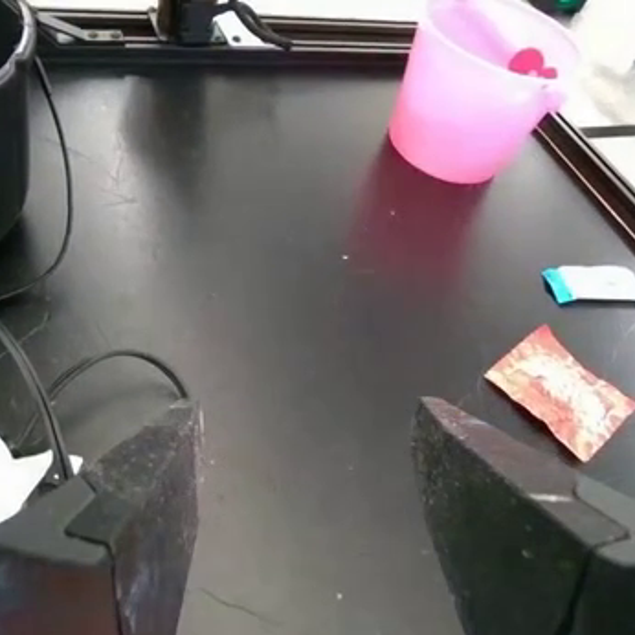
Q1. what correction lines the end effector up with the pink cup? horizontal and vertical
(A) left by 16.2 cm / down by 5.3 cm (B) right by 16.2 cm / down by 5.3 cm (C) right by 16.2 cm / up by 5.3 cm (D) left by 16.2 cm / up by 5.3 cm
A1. C

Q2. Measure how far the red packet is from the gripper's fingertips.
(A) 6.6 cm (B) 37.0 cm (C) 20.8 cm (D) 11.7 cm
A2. B

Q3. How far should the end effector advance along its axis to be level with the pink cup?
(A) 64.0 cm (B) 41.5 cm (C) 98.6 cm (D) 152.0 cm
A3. B

